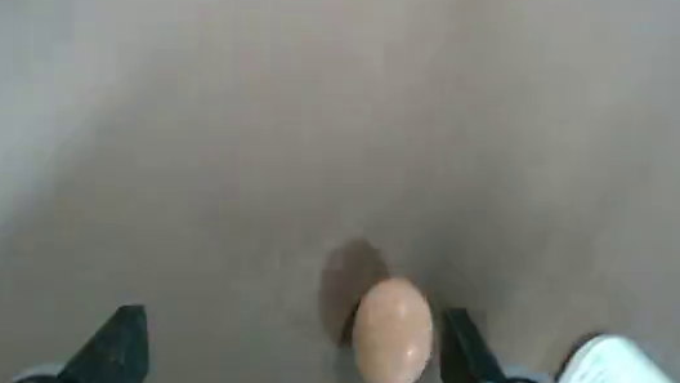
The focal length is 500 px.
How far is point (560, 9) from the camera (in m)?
0.327
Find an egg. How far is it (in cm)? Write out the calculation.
Position in the image: (394, 323)
Opposite edges: (353, 335), (432, 335)
Size in the image = 432 - 353 = 79 px
Physical size ~ 4.0 cm
Distance from the camera = focal length * physical size / size in the image = 500 * 4.0 / 79 = 25.3 cm
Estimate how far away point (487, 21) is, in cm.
30.4
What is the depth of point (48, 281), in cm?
21.3
